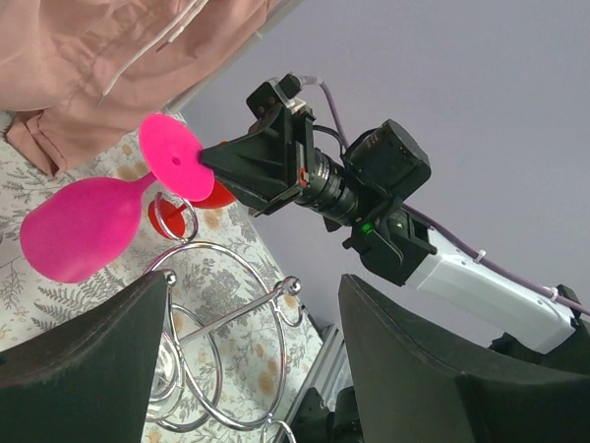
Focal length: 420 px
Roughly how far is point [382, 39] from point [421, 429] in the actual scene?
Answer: Approximately 80.9cm.
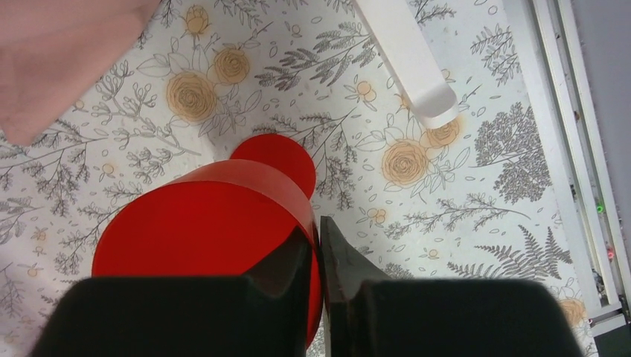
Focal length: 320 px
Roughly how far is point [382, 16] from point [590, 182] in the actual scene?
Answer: Approximately 26.7cm.
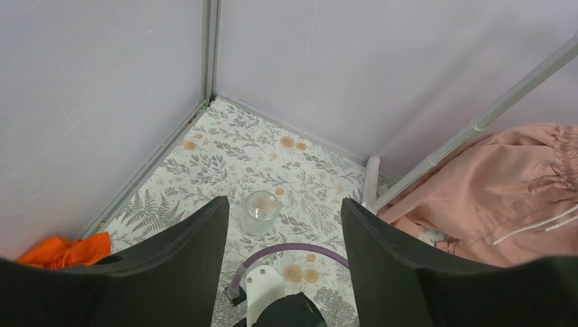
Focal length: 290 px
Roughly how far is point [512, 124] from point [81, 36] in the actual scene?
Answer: Approximately 79.8cm.
